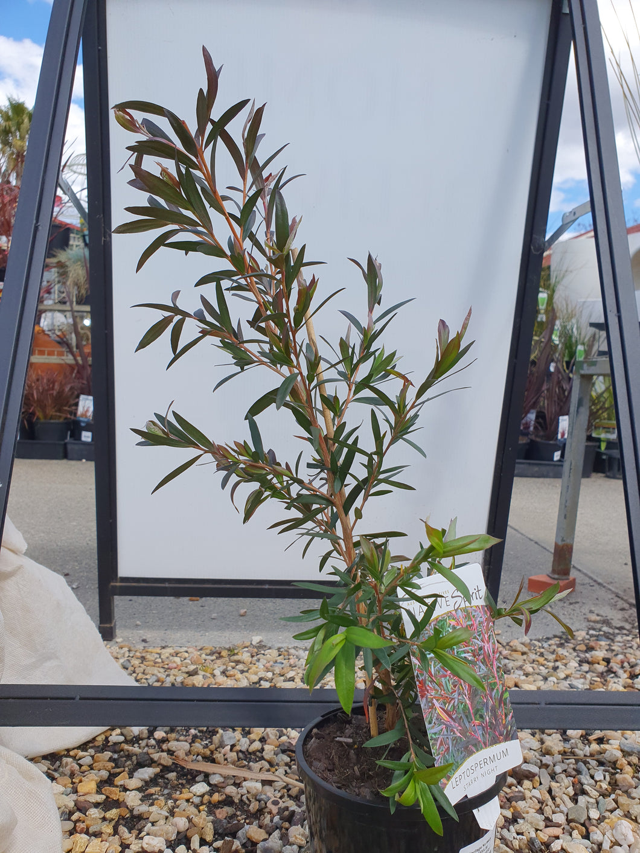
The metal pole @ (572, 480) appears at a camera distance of 165.7 cm.
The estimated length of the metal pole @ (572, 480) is 38.9 cm.
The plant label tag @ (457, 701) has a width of 6.8 cm.
